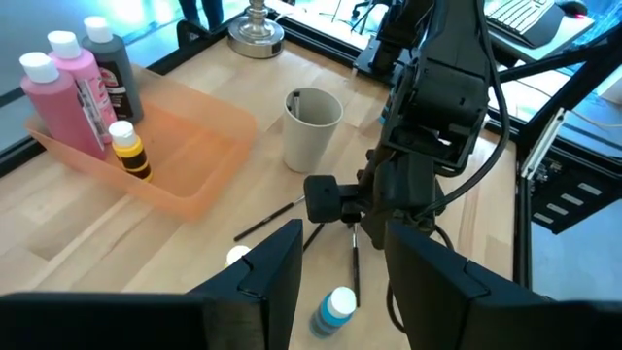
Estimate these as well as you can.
Suppose the photo is turned upside down. Does the blue bottle at pixel 331,316 end up nearer the bottom than the cup?
a: no
b: yes
a
Would a depth camera at this viewpoint give the blue bottle at pixel 331,316 a lesser depth reading than the cup?
a: yes
b: no
a
In a coordinate system for this image where y increases upward, would the cup get a lower y value than the blue bottle at pixel 331,316?
a: no
b: yes
a
Using a camera frame where z increases straight out from the lens, is the z value of the blue bottle at pixel 331,316 larger than that of the cup?
a: yes
b: no
b
